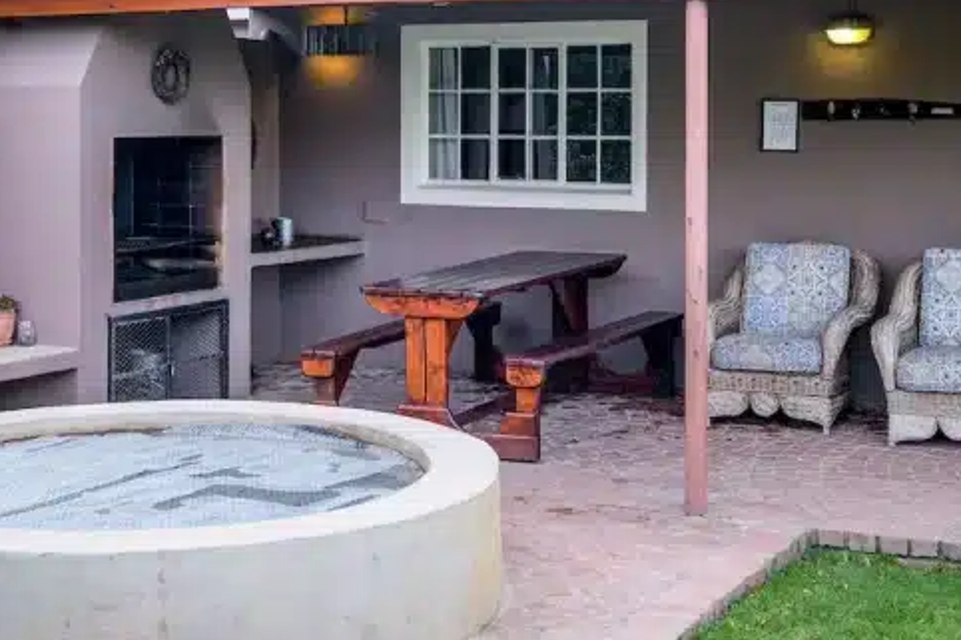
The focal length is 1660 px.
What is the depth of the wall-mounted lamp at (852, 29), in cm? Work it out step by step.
Edges: (823, 29), (875, 29)
Physical span ~ 28.0 cm
Apparent span = 875 - 823 = 52 px
Depth = focal length * physical span / apparent span = 1660 * 28.0 / 52 = 893.8 cm
